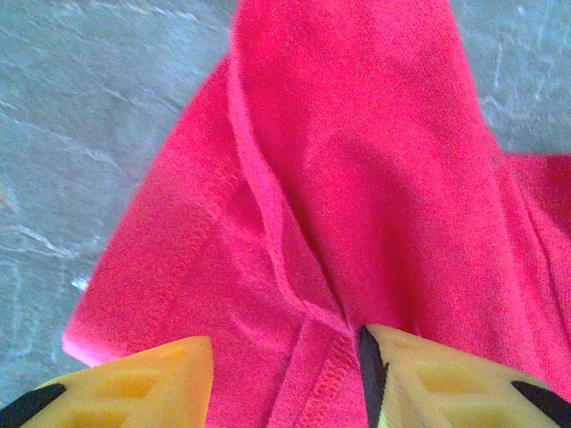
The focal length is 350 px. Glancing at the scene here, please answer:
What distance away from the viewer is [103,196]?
106 mm

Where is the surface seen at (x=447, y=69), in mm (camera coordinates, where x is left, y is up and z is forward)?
(-49, 43, 102)

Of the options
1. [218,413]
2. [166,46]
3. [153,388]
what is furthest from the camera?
[218,413]

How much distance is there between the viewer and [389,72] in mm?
102

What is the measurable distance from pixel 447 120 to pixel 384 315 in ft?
0.202

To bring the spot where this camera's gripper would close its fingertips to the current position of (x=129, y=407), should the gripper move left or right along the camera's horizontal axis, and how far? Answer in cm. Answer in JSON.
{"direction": "left", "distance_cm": 2.7}

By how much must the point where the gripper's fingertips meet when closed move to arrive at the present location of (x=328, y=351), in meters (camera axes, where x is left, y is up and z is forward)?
(-0.015, -0.011, 0.023)

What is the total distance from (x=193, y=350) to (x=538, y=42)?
13.8cm

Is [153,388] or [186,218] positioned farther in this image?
[186,218]

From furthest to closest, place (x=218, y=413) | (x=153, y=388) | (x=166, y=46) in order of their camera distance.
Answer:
(x=218, y=413) → (x=166, y=46) → (x=153, y=388)

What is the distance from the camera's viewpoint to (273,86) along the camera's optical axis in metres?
0.100

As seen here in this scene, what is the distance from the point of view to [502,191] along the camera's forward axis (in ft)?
0.376

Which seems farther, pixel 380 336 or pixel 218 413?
pixel 218 413

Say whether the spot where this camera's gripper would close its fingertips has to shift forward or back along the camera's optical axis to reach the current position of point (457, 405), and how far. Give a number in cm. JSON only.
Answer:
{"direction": "back", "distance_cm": 3.6}

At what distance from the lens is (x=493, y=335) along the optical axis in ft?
0.346

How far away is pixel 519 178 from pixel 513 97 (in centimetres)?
2.7

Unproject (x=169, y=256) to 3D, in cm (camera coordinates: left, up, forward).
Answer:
(3.4, -1.3, 10.8)

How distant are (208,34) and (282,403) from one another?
4.71 inches

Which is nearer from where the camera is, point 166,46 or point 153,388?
point 153,388

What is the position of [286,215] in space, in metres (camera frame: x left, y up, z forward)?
(-0.002, 0.000, 0.103)

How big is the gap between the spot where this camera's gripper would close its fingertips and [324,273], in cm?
2.5

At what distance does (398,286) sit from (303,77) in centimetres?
6.9

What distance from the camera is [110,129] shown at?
10.2cm

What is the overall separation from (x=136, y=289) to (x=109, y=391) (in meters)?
0.041

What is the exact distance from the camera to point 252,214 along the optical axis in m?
0.108

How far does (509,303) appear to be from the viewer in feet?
0.349

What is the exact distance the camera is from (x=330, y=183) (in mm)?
104
